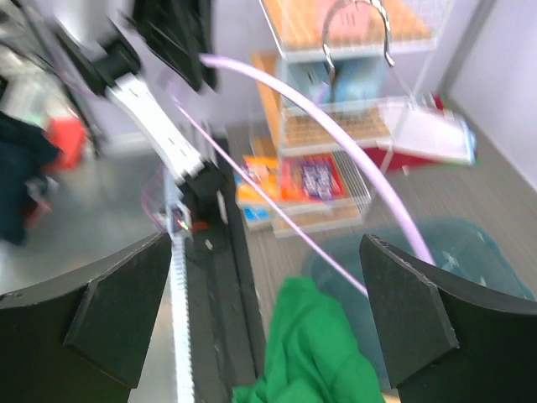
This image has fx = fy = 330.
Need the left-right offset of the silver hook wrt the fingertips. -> Right 2.7 in.
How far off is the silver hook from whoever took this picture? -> Approximately 15.0 in.
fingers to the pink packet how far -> Approximately 12.8 in.
